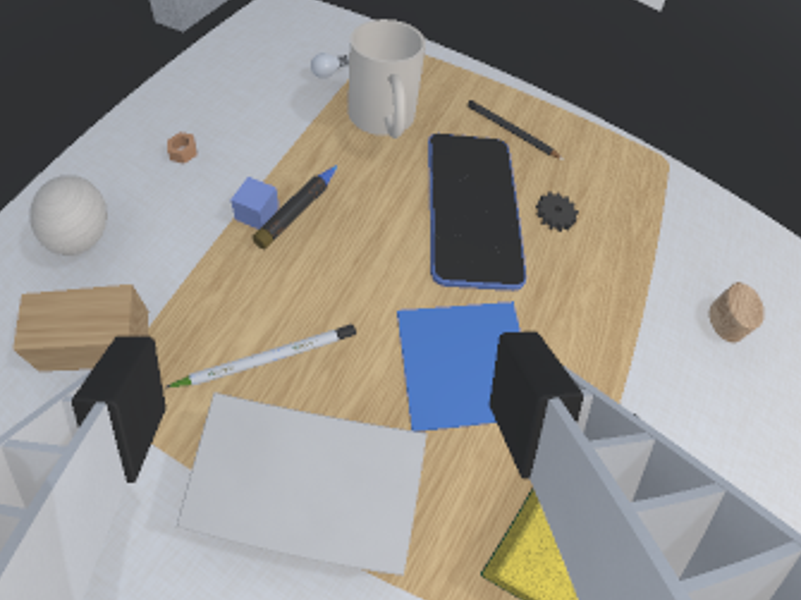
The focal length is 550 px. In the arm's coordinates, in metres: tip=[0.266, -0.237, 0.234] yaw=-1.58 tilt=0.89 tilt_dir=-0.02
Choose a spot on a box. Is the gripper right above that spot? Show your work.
Box: at (304, 484)
Where the gripper would land if lowered vertically: (328, 494)
Gap right in the picture ≈ -0.013 m
Gap up in the picture ≈ 0.006 m
Picture right, in the arm's axes = (cos(yaw), sin(yaw)) = (cos(-1.58), sin(-1.58)) = (-0.009, -1.000)
Picture up, in the arm's axes = (-sin(yaw), cos(yaw)) = (1.000, -0.009)
Move = gap right * picture right + gap up * picture up = -0.013 * (-0.009, -1.000) + 0.006 * (1.000, -0.009) = (0.006, 0.013) m
New position = tip + move = (0.266, -0.237) + (0.006, 0.013) = (0.272, -0.224) m
Distance to move = sqrt(0.006^2 + 0.013^2) = 0.014 m
Lined up (within 0.02 m)? 0.014 < 0.02, so yes
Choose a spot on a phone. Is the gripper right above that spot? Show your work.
Phone: at (474, 213)
Where the gripper would land if lowered vertically: (328, 494)
Gap right in the picture ≈ 0.126 m
Gap up in the picture ≈ 0.226 m
Picture right, in the arm's axes = (cos(yaw), sin(yaw)) = (cos(-1.58), sin(-1.58)) = (-0.009, -1.000)
Picture up, in the arm's axes = (-sin(yaw), cos(yaw)) = (1.000, -0.009)
Move = gap right * picture right + gap up * picture up = 0.126 * (-0.009, -1.000) + 0.226 * (1.000, -0.009) = (0.225, -0.128) m
New position = tip + move = (0.266, -0.237) + (0.225, -0.128) = (0.491, -0.365) m
Distance to move = sqrt(0.225^2 + (-0.128)^2) = 0.259 m
Lined up (within 0.02 m)? 0.259 >= 0.02, so no
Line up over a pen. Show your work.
Pen: at (266, 357)
Where the gripper would land if lowered vertically: (328, 494)
Gap right in the picture ≈ -0.042 m
Gap up in the picture ≈ 0.103 m
Picture right, in the arm's axes = (cos(yaw), sin(yaw)) = (cos(-1.58), sin(-1.58)) = (-0.009, -1.000)
Picture up, in the arm's axes = (-sin(yaw), cos(yaw)) = (1.000, -0.009)
Move = gap right * picture right + gap up * picture up = -0.042 * (-0.009, -1.000) + 0.103 * (1.000, -0.009) = (0.103, 0.041) m
New position = tip + move = (0.266, -0.237) + (0.103, 0.041) = (0.369, -0.196) m
Distance to move = sqrt(0.103^2 + 0.041^2) = 0.111 m
Lined up before the move (within 0.02 m)? 0.111 >= 0.02, so no
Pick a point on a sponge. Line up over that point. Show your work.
Sponge: at (532, 562)
Where the gripper would land if lowered vertically: (328, 494)
Gap right in the picture ≈ 0.120 m
Gap up in the picture ≈ -0.050 m
Picture right, in the arm's axes = (cos(yaw), sin(yaw)) = (cos(-1.58), sin(-1.58)) = (-0.009, -1.000)
Picture up, in the arm's axes = (-sin(yaw), cos(yaw)) = (1.000, -0.009)
Move = gap right * picture right + gap up * picture up = 0.120 * (-0.009, -1.000) + (-0.050) * (1.000, -0.009) = (-0.051, -0.120) m
New position = tip + move = (0.266, -0.237) + (-0.051, -0.120) = (0.215, -0.357) m
Distance to move = sqrt((-0.051)^2 + (-0.120)^2) = 0.130 m
Lined up before the move (within 0.02 m)? 0.130 >= 0.02, so no
